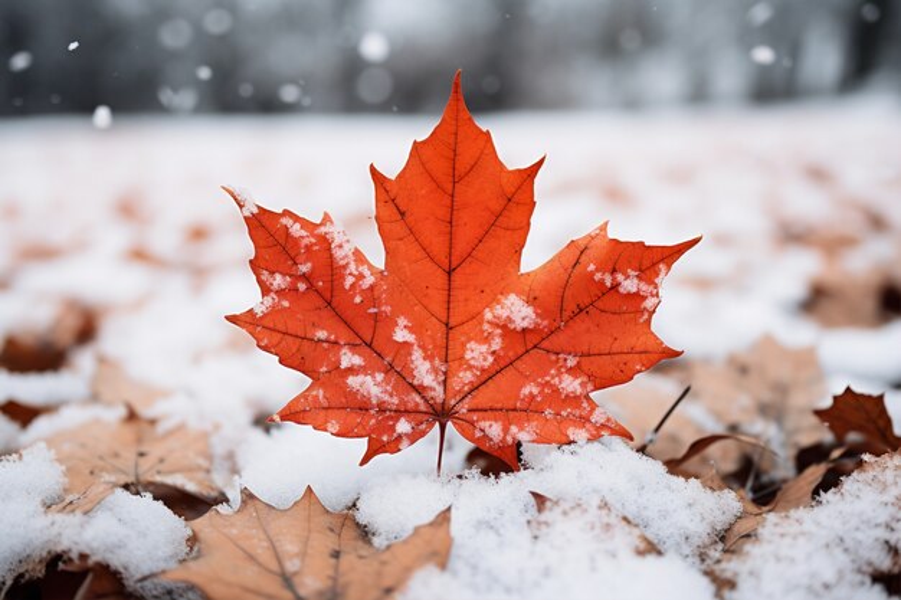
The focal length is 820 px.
Compare the orange maple leaf at <455, 307> with the dry brown leaf at <133, 462>: which one is closer to the camera? -> Going with the orange maple leaf.
Estimate how far from the lens the leaf stem at <662, 420> is. -> Maybe 19.6 centimeters.
Set the gripper width for the orange maple leaf at <455, 307>: how wide is it? -> Maybe 9.8 centimeters.
